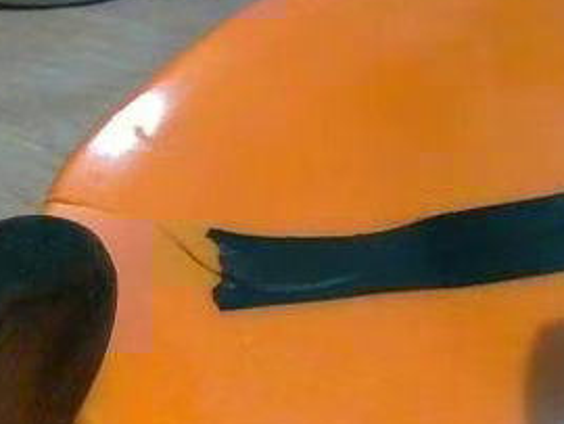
Q1. Can you tell how far the surface at <101, 395> is from the camera in cm? Leave out the unit.
A1. 9.8

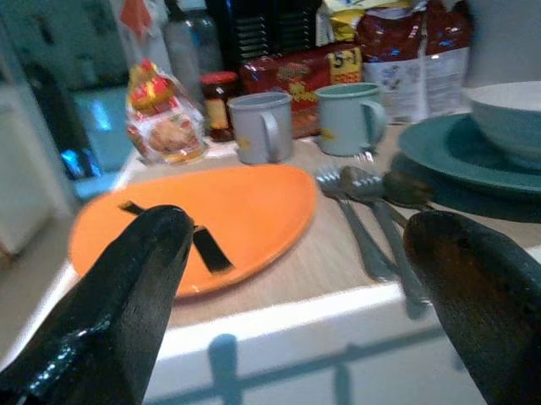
Q2. Can you tell how far the surface at <446, 278> is from the camera in cm? Leave out the unit.
A2. 8.2

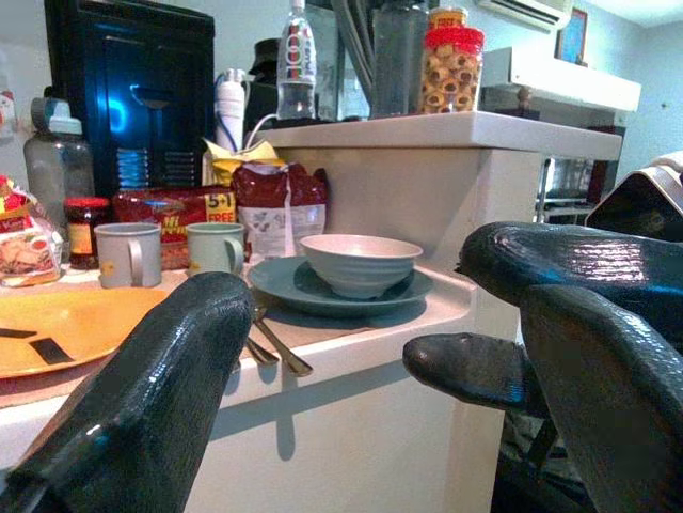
Q3. Can you tell how far the surface at <412, 93> is from the camera in cm? Leave out the unit.
A3. 77.3

